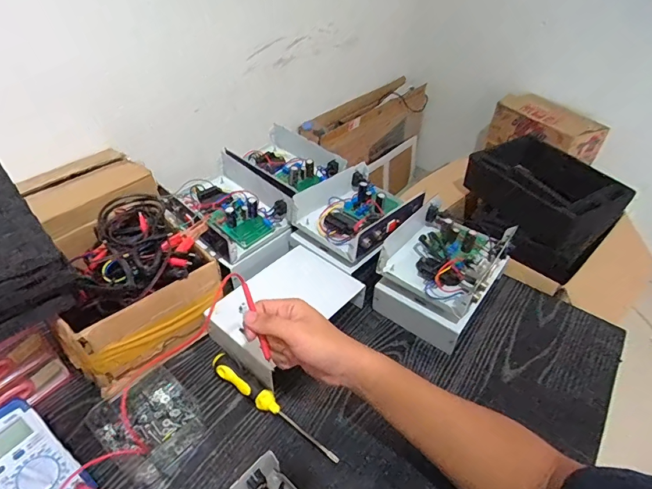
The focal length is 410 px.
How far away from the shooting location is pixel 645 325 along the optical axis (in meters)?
1.688

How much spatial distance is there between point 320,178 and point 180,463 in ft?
1.832

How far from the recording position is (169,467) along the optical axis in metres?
0.493

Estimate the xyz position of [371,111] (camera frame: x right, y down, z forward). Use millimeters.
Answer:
(189, -554, 1705)

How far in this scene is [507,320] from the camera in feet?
2.232

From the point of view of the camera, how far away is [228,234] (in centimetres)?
70.6

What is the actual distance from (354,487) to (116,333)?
1.130ft

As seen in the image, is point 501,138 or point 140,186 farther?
point 501,138

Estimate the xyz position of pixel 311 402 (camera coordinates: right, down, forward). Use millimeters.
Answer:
(-20, 214, 556)

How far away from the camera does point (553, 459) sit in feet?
1.373

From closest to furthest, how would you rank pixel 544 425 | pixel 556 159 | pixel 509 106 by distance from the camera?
pixel 544 425
pixel 556 159
pixel 509 106

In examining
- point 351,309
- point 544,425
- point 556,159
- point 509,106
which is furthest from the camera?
point 509,106

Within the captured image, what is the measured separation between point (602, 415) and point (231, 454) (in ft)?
1.610

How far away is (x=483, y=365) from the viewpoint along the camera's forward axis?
2.018 feet

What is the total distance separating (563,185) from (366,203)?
585mm

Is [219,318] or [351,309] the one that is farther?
[351,309]

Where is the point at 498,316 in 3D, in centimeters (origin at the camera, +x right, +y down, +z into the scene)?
(28.9, 12.1, 68.8)

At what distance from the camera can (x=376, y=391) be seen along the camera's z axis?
1.430 ft

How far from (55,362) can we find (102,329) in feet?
0.434

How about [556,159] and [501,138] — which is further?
[501,138]

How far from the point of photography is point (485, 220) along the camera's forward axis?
862mm

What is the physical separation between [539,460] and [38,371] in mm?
618

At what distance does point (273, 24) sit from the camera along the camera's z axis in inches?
57.11
